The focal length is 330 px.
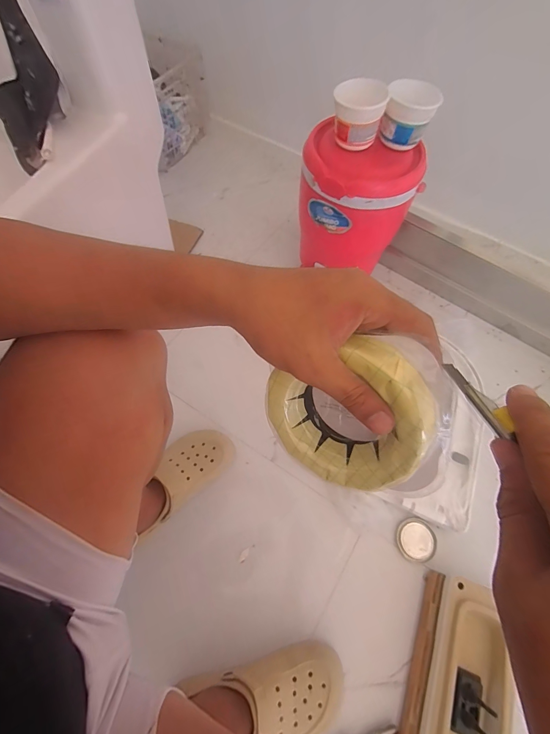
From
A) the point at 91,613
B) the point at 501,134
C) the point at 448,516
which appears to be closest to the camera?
the point at 91,613

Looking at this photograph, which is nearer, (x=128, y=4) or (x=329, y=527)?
(x=128, y=4)

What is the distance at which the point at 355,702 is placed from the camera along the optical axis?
52.9 centimetres

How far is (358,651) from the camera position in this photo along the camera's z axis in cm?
57.1

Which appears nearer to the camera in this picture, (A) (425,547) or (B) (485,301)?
(A) (425,547)

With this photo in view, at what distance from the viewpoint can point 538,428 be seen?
0.14 metres

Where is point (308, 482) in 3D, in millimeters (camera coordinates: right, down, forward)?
(71, 242, 695)

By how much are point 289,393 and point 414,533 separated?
0.55 metres

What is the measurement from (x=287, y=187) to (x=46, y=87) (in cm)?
73.6

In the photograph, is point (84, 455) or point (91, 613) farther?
point (91, 613)

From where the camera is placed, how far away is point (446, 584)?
0.59 m

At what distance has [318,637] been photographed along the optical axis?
572mm

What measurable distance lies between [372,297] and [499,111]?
1047 millimetres

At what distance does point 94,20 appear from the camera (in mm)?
466

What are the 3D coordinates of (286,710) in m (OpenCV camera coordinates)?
(0.017, 0.500, 0.481)

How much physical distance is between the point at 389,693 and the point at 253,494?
1.844 ft

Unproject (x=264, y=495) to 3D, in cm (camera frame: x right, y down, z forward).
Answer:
(-3.2, 39.3, 101.5)

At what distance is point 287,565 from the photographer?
1015 millimetres

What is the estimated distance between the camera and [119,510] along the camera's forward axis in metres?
0.33

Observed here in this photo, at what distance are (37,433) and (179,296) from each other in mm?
171

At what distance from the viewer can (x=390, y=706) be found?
1.745 feet

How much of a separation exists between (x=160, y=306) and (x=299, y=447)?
0.16 m

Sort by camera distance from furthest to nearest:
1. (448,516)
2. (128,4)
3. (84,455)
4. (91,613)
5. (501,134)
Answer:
(501,134) → (448,516) → (128,4) → (91,613) → (84,455)
